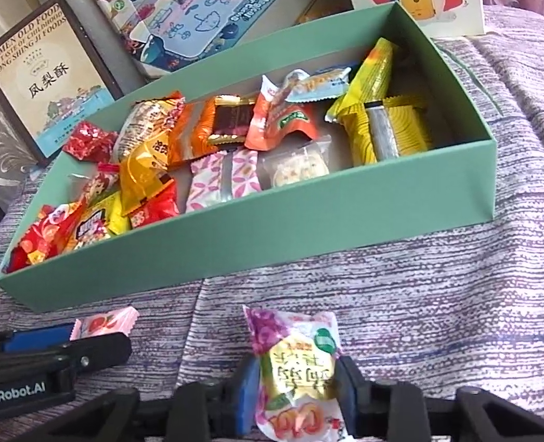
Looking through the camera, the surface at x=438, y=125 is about 24.3 cm away.
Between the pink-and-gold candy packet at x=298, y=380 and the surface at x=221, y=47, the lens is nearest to the pink-and-gold candy packet at x=298, y=380.
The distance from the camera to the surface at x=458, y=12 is 32.7 cm.
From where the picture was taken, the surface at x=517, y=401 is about 12.8 cm away.
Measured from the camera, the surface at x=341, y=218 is 20.0 cm away.
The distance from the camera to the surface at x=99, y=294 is 27.2 cm.
